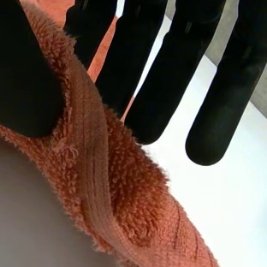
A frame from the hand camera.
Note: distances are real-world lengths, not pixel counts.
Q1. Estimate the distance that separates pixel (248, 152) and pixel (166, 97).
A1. 32.4 centimeters

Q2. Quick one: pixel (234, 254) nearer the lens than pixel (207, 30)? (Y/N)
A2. N

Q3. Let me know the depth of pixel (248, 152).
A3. 42.8 centimeters

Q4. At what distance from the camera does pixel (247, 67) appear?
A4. 12.3 centimeters

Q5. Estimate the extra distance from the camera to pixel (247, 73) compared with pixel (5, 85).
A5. 5.4 centimeters

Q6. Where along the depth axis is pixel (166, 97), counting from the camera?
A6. 13.2 centimeters

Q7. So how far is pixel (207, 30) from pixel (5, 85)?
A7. 8.8 centimeters

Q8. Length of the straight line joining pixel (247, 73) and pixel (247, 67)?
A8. 0.2 centimeters

